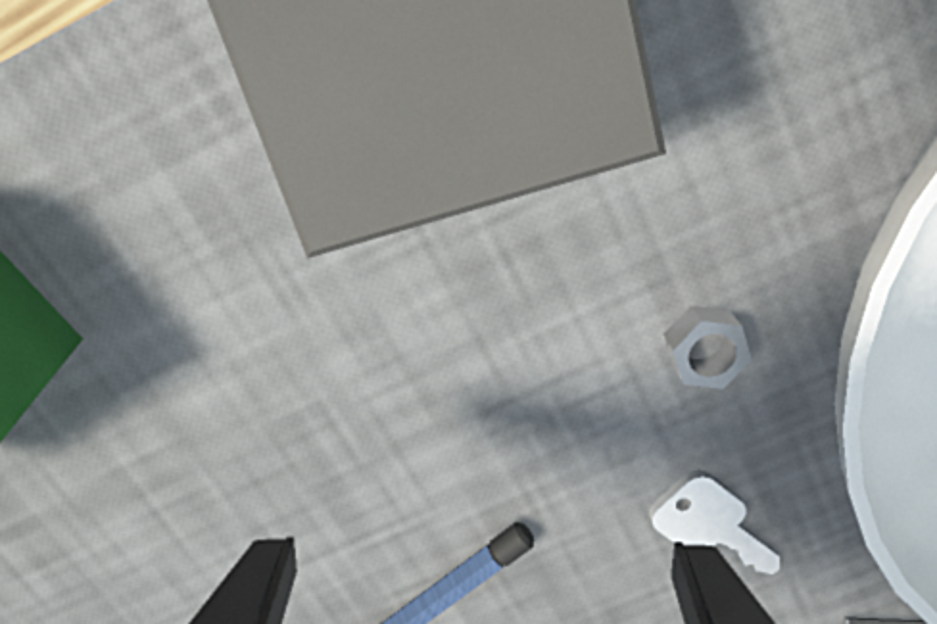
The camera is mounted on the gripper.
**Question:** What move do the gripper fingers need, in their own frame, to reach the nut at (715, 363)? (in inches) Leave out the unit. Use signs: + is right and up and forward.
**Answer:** [2.1, 0.2, 2.4]

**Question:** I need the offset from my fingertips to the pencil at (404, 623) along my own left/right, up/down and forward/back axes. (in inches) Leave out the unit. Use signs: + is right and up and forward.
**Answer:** [-0.8, -2.6, 2.1]

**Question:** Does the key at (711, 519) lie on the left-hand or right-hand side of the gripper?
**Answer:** right

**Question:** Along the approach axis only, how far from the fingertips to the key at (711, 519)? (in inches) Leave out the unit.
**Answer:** 2.4

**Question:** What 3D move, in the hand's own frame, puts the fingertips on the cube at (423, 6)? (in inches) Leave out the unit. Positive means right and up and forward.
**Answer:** [-0.4, 3.5, 0.1]

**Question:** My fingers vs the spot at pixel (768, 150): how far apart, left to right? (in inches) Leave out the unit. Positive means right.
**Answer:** 2.4

